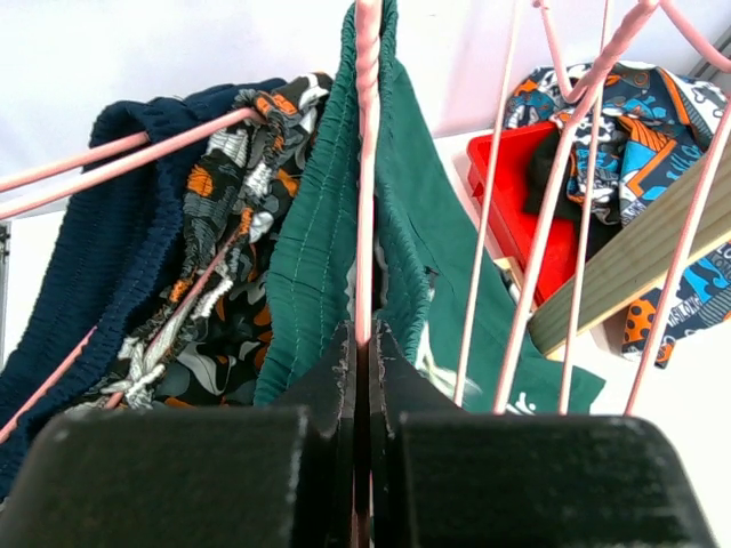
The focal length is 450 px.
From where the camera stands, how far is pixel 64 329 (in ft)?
0.675

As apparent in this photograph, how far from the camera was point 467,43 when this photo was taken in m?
0.599

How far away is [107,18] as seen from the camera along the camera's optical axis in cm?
44.0

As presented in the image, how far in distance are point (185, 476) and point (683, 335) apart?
648 millimetres

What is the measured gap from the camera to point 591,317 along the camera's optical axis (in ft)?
1.339

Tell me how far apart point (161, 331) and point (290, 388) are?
0.135 m

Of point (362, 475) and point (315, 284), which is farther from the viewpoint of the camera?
point (315, 284)

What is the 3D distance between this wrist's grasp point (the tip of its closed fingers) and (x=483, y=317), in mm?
402

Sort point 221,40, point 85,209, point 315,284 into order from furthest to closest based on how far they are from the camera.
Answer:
point 221,40 → point 85,209 → point 315,284

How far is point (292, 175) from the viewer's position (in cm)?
21.9

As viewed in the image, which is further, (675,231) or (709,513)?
(709,513)

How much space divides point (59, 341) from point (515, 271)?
20.39 inches

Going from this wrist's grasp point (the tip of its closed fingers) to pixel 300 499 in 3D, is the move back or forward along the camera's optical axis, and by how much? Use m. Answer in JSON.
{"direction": "back", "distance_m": 0.112}

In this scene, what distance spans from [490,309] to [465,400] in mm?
109

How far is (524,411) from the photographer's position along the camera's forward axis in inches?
20.63

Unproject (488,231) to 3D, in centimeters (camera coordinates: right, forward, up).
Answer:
(18.2, 66.4, 6.5)

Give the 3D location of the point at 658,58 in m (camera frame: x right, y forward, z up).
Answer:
(0.488, 0.732, 0.359)

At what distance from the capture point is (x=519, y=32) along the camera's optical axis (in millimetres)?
606

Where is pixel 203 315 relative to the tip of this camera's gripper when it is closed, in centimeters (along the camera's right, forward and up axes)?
(-7.4, 5.9, -0.2)

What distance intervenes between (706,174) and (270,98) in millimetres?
254

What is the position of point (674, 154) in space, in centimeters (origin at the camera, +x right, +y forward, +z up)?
(43.2, 61.4, 16.7)

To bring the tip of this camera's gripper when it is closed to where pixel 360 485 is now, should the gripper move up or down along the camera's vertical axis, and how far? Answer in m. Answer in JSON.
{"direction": "down", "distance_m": 0.028}

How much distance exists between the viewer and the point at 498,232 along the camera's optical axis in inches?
25.29

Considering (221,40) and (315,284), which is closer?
(315,284)

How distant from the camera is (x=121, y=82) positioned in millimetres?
506

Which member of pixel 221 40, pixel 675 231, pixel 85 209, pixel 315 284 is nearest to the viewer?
pixel 315 284

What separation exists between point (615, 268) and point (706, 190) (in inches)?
4.29
